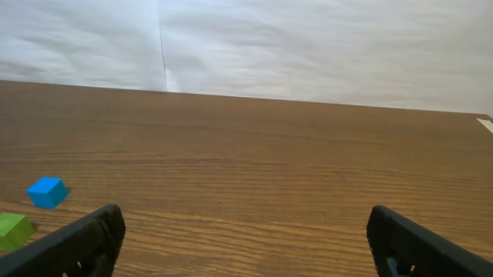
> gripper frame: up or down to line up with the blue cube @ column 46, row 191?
down
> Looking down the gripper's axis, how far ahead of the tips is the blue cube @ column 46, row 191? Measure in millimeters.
about 159 mm
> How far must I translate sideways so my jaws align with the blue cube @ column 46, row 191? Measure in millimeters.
243 mm to the left
